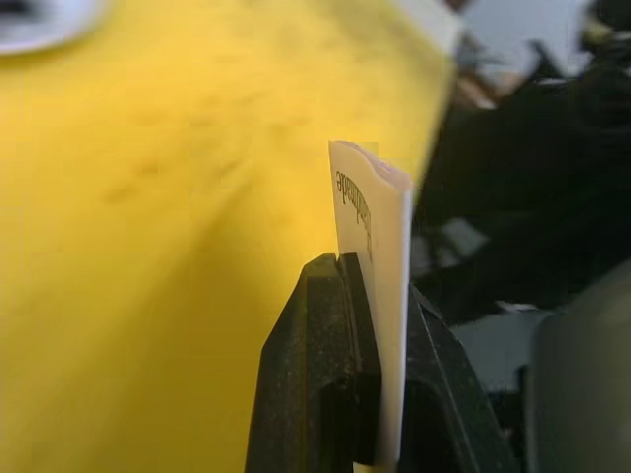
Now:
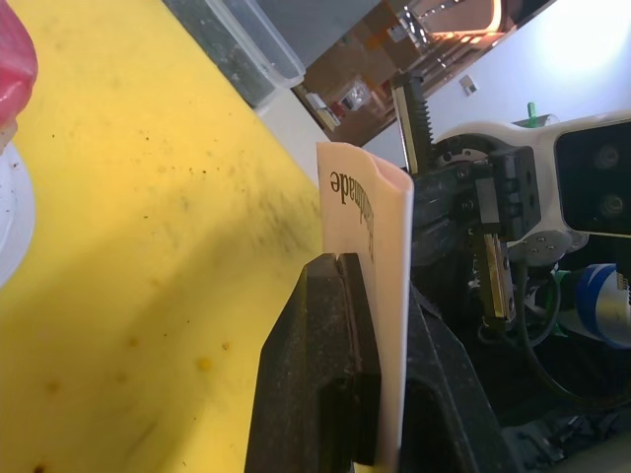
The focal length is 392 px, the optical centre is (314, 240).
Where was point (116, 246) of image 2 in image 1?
[167, 30]
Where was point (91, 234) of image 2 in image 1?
[141, 16]
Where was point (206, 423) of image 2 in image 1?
[270, 179]
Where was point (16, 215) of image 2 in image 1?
out of view
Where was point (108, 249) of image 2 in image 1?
[160, 32]
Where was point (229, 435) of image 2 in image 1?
[293, 193]
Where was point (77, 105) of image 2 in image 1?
out of view
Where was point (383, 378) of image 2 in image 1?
on the gripper
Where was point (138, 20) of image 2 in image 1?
out of view
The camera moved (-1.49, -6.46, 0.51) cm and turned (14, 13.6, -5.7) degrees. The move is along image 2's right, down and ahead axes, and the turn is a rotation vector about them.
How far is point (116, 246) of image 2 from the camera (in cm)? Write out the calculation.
Same point in image 1: (167, 30)
Lens distortion: small
With the camera's turn undone = (167, 30) rotated by (-14, -13.6, 5.7) degrees = (89, 107)
Disparity in y = 107 - 246 = -139 px
Pixels from centre = 107 - 240 = -133 px
Depth = (focal length · move down - pixels from centre · move ahead) / disparity = (392 · (-6.46) - (-133) · 0.51) / (-139) = (-2532.32 - (-67.83)) / (-139) = -2464.49 / (-139) = 17.7 cm
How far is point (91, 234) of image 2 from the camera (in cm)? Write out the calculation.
Same point in image 1: (141, 16)
Lens distortion: small
With the camera's turn undone = (141, 16) rotated by (-14, -13.6, 5.7) degrees = (63, 89)
Disparity in y = 89 - 234 = -145 px
Pixels from centre = 89 - 240 = -151 px
Depth = (focal length · move down - pixels from centre · move ahead) / disparity = (392 · (-6.46) - (-151) · 0.51) / (-145) = (-2532.32 - (-77.01)) / (-145) = -2455.31 / (-145) = 16.9 cm
